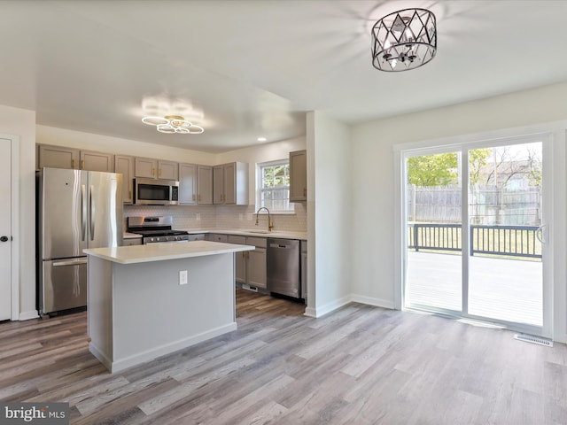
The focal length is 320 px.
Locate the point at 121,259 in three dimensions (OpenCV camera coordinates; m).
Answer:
(-1.16, 0.34, 2.27)

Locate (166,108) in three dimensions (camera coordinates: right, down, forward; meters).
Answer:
(-1.37, -1.22, 3.73)

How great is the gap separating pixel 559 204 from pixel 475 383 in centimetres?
192

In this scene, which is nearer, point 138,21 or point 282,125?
point 138,21

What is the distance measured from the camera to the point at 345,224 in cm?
430

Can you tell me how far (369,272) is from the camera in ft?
14.0

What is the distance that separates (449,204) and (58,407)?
401 cm

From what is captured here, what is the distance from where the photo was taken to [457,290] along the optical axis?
145 inches

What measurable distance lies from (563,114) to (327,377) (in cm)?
319

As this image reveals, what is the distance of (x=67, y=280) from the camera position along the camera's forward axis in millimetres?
3908

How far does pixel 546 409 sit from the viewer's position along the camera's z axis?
198 cm

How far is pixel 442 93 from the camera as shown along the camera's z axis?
3.21 m

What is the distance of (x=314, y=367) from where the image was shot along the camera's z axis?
8.32 ft

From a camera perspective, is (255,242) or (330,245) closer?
(330,245)

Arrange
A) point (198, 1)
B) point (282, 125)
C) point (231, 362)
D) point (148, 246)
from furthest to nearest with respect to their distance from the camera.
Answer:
point (282, 125)
point (148, 246)
point (231, 362)
point (198, 1)

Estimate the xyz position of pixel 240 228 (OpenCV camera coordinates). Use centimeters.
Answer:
(-83, 32, 611)

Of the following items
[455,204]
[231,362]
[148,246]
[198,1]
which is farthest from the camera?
[455,204]

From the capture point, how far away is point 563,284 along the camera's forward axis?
9.81ft

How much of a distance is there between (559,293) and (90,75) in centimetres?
474

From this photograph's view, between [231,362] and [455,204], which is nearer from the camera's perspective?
[231,362]

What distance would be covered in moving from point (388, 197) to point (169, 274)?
2776 mm

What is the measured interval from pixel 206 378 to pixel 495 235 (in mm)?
3189

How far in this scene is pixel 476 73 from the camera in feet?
9.05
